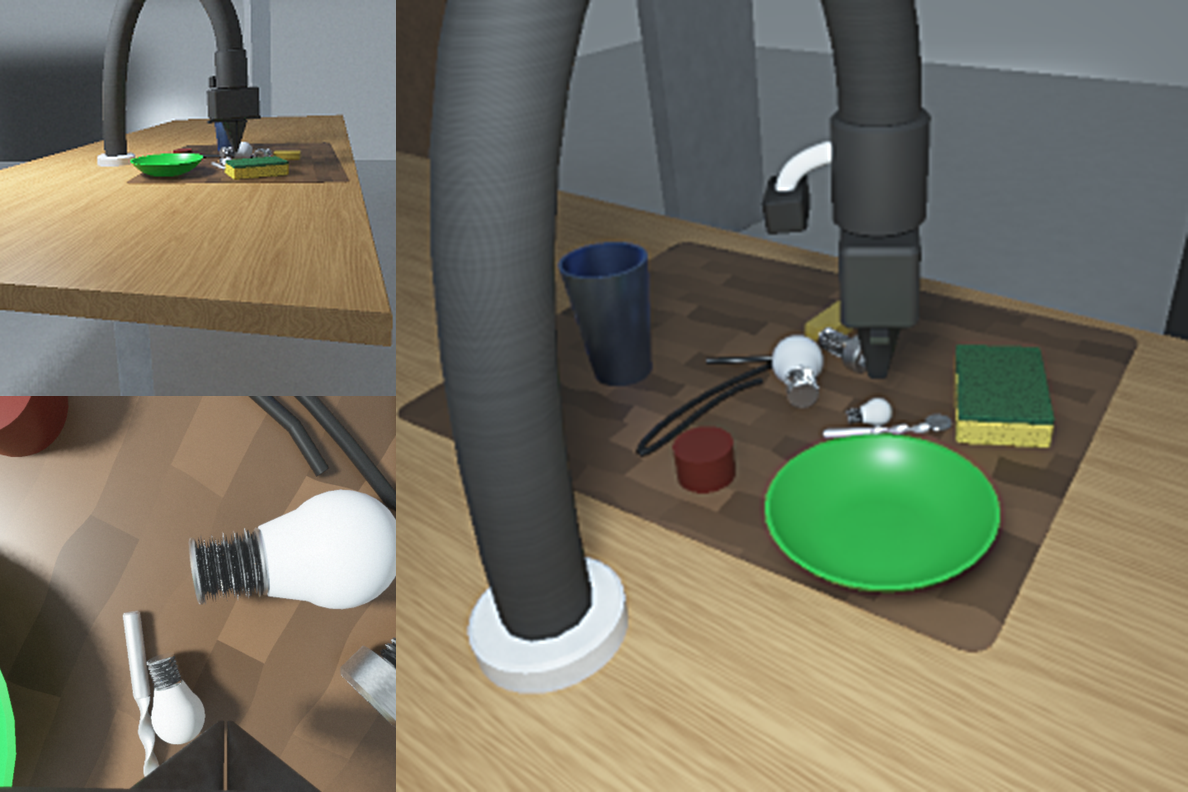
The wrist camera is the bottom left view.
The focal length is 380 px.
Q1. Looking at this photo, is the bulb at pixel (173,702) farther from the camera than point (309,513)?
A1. Yes

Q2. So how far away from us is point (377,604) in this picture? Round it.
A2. Around 6 inches

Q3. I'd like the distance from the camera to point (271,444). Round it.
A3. Around 6 inches

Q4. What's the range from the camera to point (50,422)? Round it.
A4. Around 6 inches

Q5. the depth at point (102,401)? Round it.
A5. Around 6 inches

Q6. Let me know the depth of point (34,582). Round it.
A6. Around 7 inches

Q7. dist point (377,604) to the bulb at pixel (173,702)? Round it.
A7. Around 4 inches

